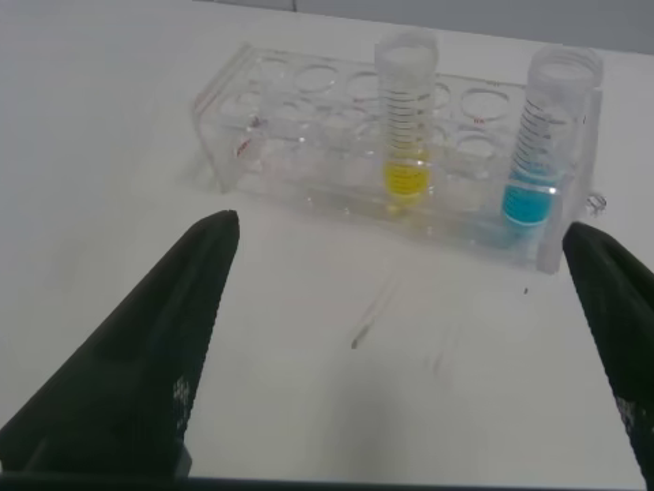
Which object lies further away from the lens, pixel x=382, y=295 or pixel x=45, y=288? -> pixel x=45, y=288
Which object lies further away from the lens, pixel x=243, y=168 or pixel x=630, y=318? -> pixel x=243, y=168
Which object lies further away from the lens, pixel x=322, y=258 or pixel x=205, y=281? -> pixel x=322, y=258
Give me the depth of pixel x=318, y=450. In metres, please. Number only. -> 0.225
Estimate the real-world distance between pixel x=45, y=288 and pixel x=205, y=281. In metres, please. Number only. -> 0.267
